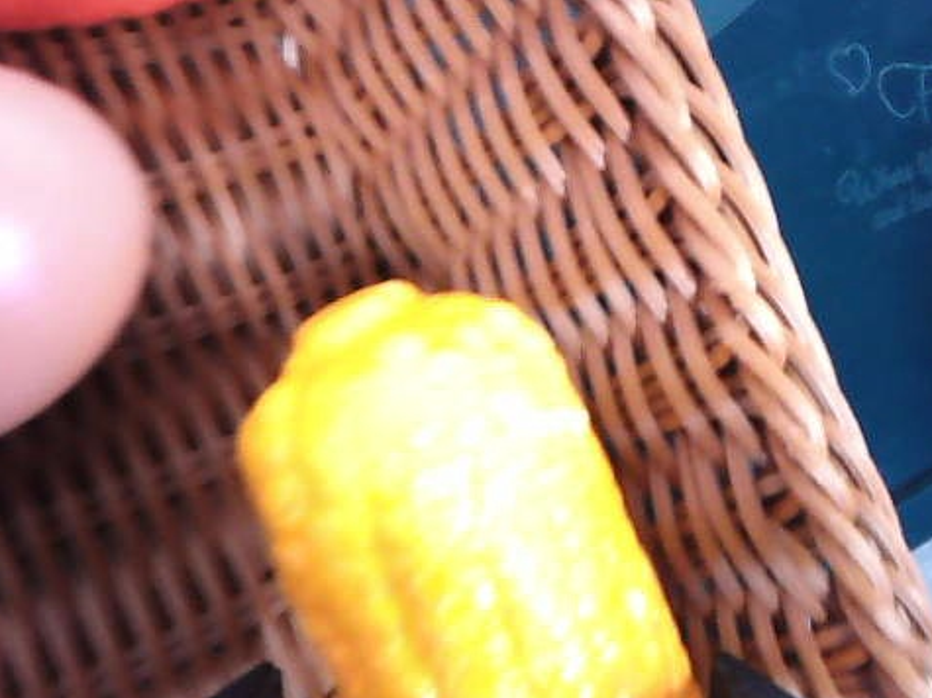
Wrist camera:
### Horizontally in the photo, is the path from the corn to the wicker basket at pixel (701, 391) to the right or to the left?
Right.

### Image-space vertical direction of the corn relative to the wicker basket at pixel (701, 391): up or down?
Down.

